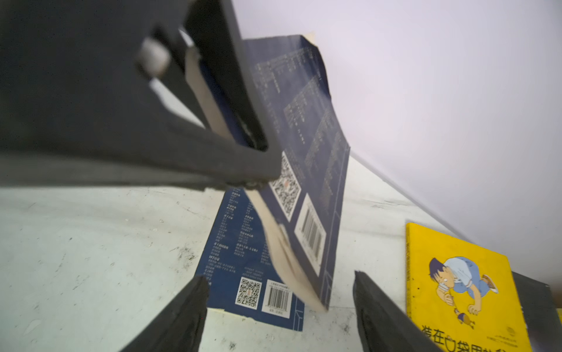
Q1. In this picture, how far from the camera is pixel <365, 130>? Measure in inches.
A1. It's 15.7 in away.

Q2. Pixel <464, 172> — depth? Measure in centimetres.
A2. It's roughly 35.2 cm from the lens.

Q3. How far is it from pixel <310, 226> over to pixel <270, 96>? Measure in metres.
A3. I'd say 0.069 m.

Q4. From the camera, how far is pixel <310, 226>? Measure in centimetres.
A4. About 11.3 cm.

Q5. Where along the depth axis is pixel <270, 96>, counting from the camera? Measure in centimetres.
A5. Somewhere near 10.0 cm.

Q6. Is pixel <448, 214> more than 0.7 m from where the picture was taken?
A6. No

